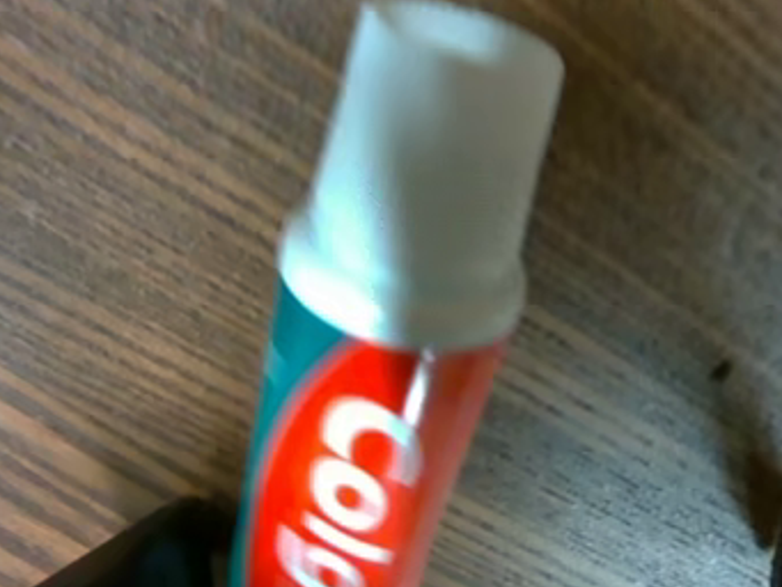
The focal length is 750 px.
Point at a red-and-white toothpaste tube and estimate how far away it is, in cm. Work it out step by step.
Location: (397, 310)
Edges: (272, 335), (494, 373)
Apparent size = √((494 − 272)² + (373 − 335)²) = 225 px
True size ≈ 2.2 cm
Distance = focal length × true size ÷ apparent size = 750 × 2.2 ÷ 225 = 7.3 cm
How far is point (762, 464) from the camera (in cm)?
9.3
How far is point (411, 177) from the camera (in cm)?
6.6
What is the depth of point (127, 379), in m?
0.09
